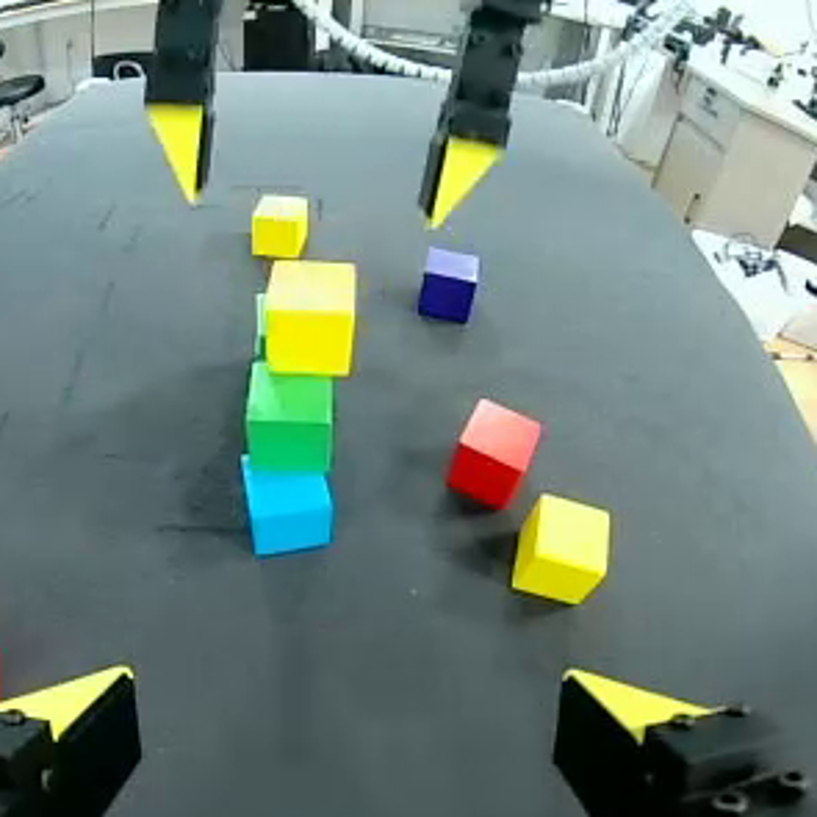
If the picture were reflected across its vertical centre line, is the purple cube at pixel (450, 272) then to the left or right of the green cube at pixel (283, 405)?
Answer:
left
To move the red cube at pixel (494, 452) onto the spot of the green cube at pixel (283, 405) by the shortest path, which way does it go in the image, left or right?
Answer:
left
Would a gripper entering from the right border of the photo reach the yellow cube at pixel (569, 538) sooner than one entering from the left border?
Answer:
yes
If you index the photo as a matrix with rows counted from the top, does the red cube at pixel (494, 452) sit in an earlier row than the purple cube at pixel (450, 272)?
Answer:
no
